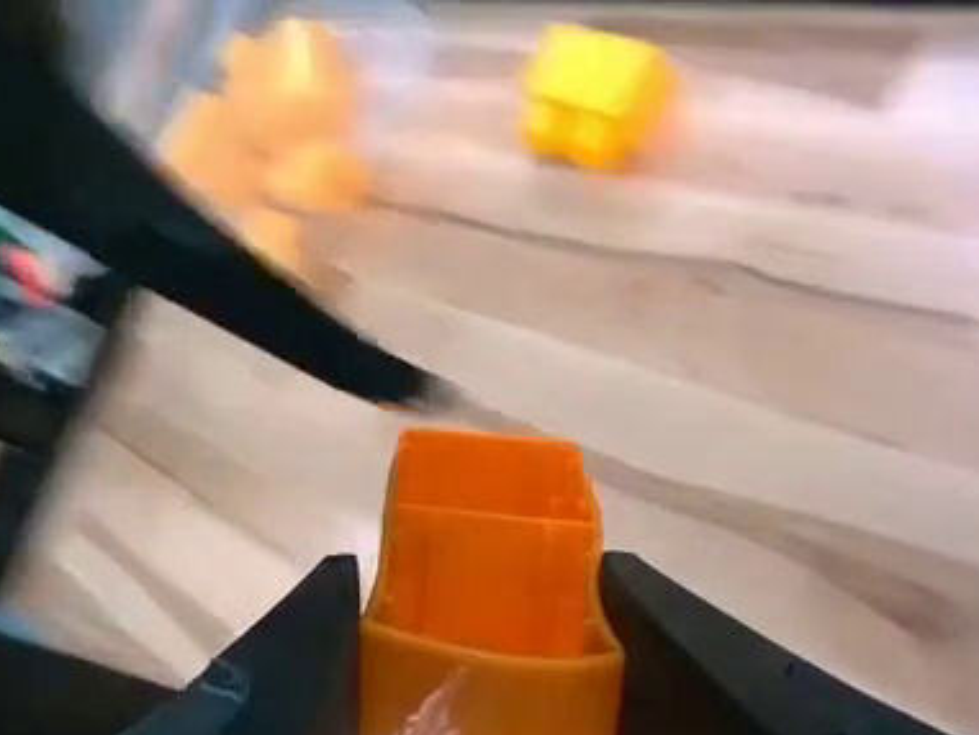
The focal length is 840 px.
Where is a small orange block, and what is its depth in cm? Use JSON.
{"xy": [489, 646], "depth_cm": 9.7}
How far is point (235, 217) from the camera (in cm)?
54.2
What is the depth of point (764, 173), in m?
0.38
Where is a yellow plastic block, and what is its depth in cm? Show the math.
Pixel: (599, 80)
Edges: (525, 83), (660, 114)
Apparent size = √((660 - 525)² + (114 - 83)²) = 139 px
True size ≈ 6.9 cm
Distance = focal length · true size / apparent size = 840 · 6.9 / 139 = 41.7 cm
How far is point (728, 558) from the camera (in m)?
0.34
